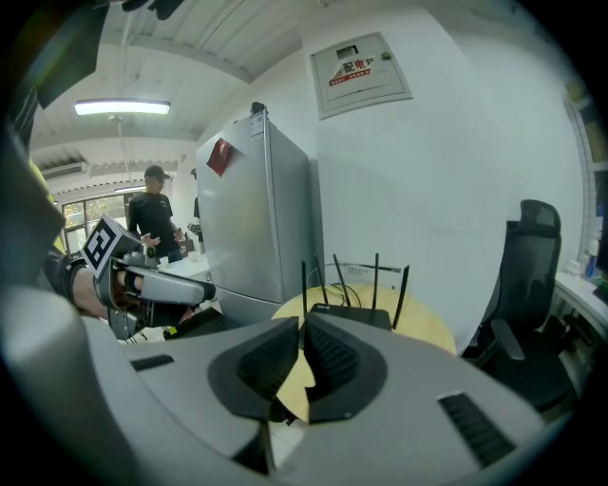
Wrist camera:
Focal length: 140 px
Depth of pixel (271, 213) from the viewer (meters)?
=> Pixel (271, 213) sits 0.550 m from the camera.
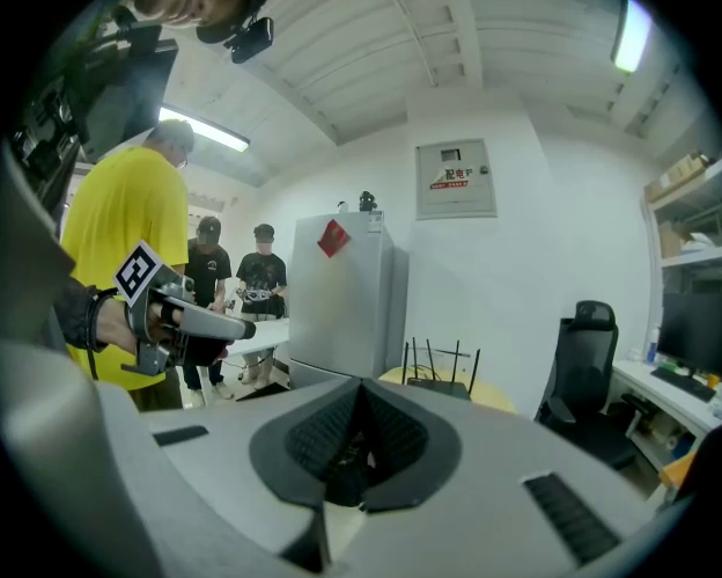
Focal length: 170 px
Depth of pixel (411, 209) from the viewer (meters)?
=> Pixel (411, 209) sits 1.212 m from the camera.
